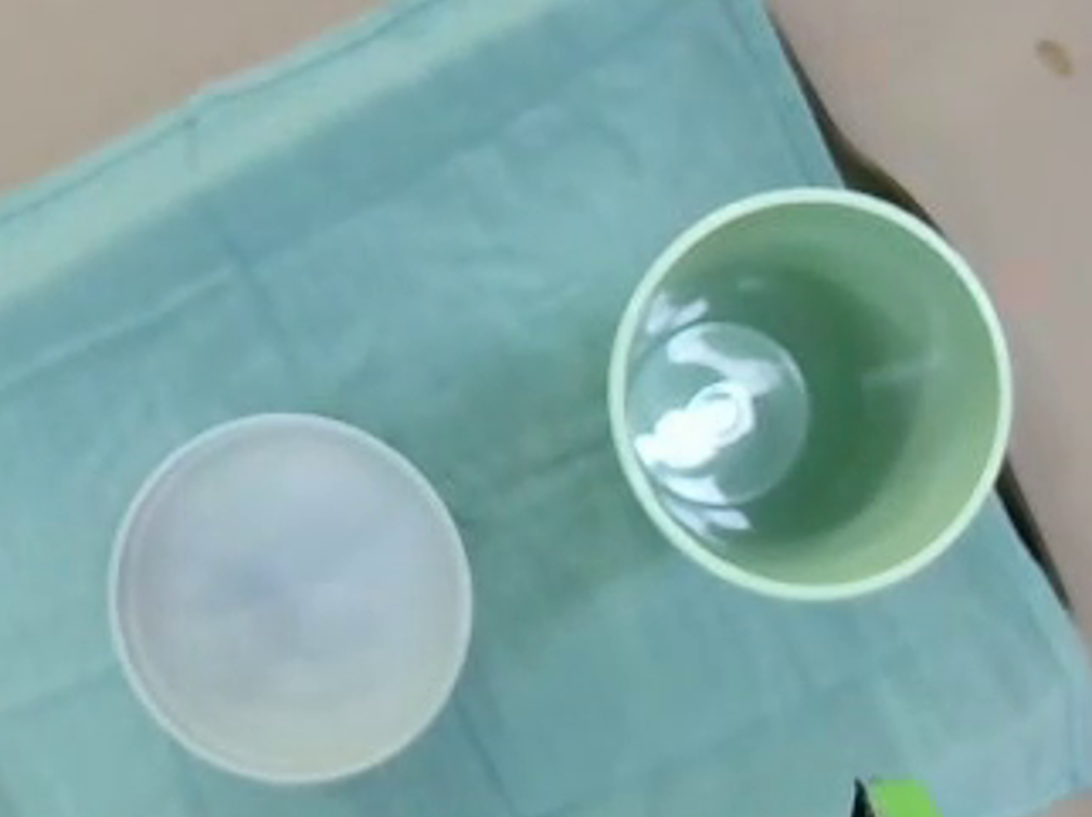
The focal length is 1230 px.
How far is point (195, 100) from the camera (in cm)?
40.3
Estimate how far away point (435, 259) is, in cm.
40.5
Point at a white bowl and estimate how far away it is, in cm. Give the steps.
Pixel: (286, 571)
Endpoints: (289, 415), (289, 781)
Apparent span = 781 - 415 = 366 px
True span: about 11.6 cm
Depth = focal length * true span / apparent span = 1230 * 11.6 / 366 = 39.0 cm
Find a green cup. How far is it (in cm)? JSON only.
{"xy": [812, 367], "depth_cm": 39.1}
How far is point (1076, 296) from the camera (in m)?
0.430
